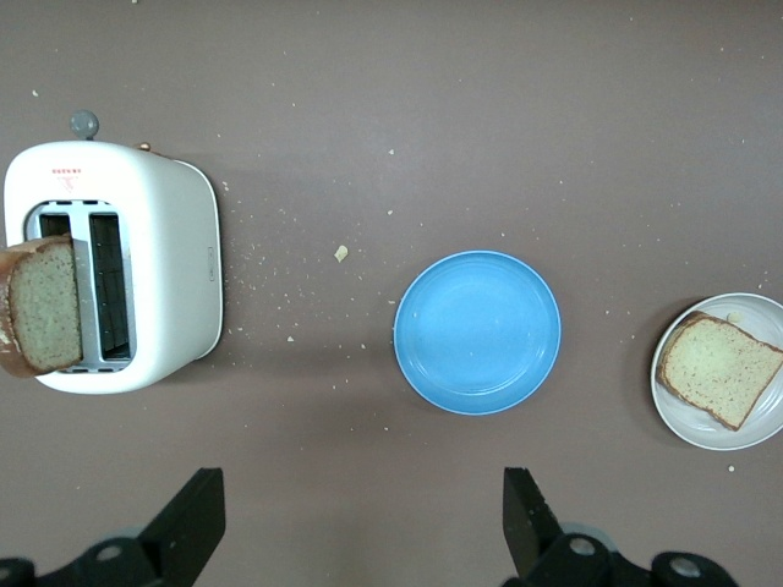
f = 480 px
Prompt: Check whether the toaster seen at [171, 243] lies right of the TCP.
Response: no

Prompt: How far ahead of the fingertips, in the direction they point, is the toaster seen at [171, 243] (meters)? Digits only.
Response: 0.274

